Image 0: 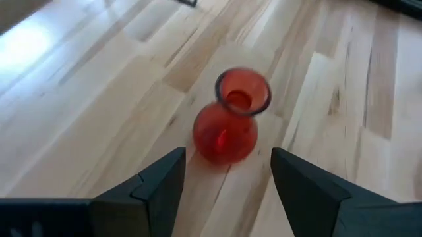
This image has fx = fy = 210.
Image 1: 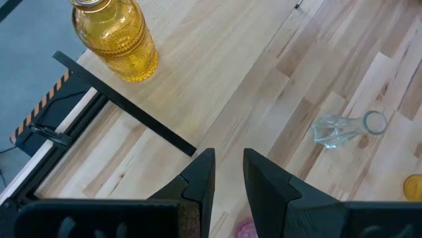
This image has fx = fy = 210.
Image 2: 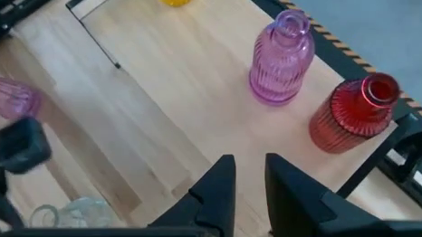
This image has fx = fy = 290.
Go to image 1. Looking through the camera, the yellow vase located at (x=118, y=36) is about 19.5 cm away.
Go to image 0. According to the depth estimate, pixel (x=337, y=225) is 6.1 cm from the camera.
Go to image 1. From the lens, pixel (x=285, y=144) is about 42.7 cm away.
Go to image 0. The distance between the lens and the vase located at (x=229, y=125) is 18.3 cm.
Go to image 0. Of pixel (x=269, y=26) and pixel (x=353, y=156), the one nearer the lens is pixel (x=353, y=156).
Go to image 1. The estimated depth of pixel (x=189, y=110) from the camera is 27.9 cm.
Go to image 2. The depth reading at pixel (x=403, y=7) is 151.0 cm.
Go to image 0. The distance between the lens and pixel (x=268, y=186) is 23.2 cm.
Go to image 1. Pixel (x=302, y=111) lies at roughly 44.1 cm from the camera.
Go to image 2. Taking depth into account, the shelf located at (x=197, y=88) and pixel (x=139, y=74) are 8.1 cm apart.
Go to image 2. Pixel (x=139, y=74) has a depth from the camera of 38.9 cm.
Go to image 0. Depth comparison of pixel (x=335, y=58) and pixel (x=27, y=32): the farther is pixel (x=335, y=58).
